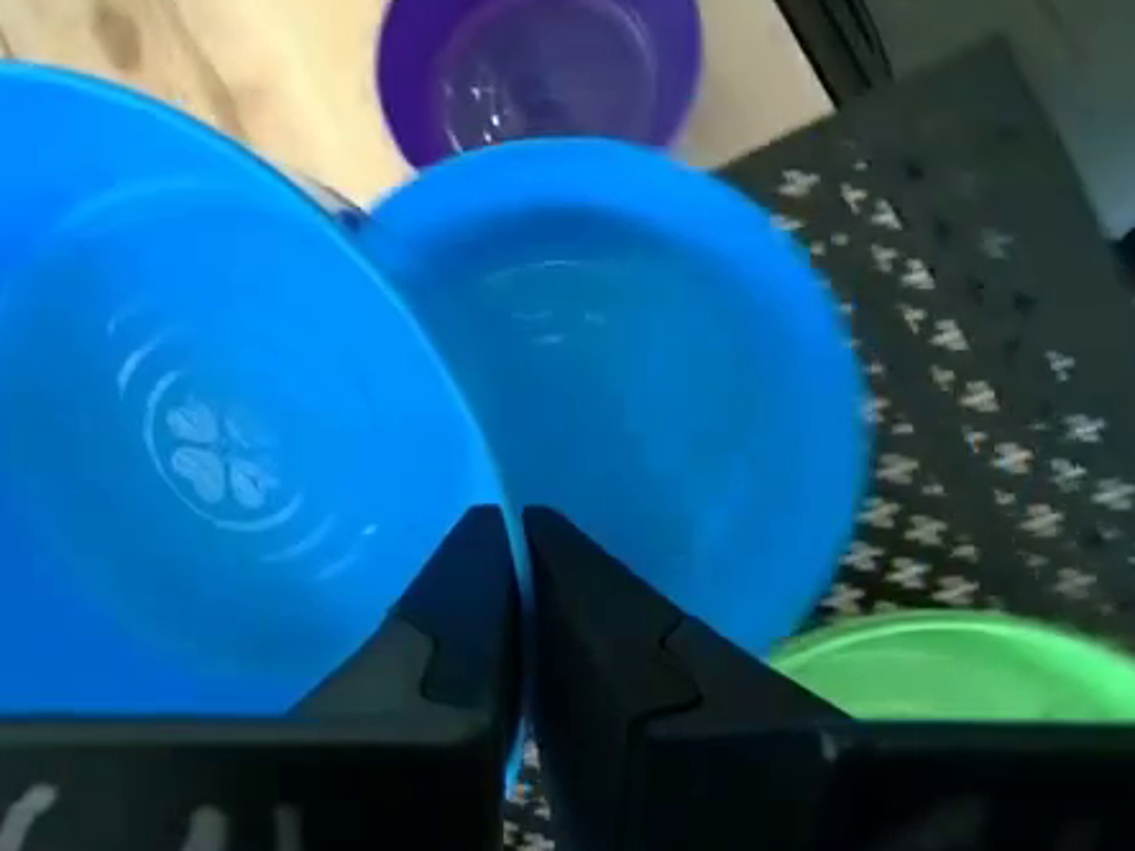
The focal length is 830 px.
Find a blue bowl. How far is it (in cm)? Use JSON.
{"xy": [62, 428], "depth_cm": 14.9}
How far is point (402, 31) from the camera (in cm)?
32.0
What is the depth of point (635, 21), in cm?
31.6
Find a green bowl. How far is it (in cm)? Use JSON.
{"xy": [954, 670], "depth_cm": 19.2}
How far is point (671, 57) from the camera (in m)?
0.305
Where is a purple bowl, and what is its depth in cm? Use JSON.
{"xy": [538, 49], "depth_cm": 34.9}
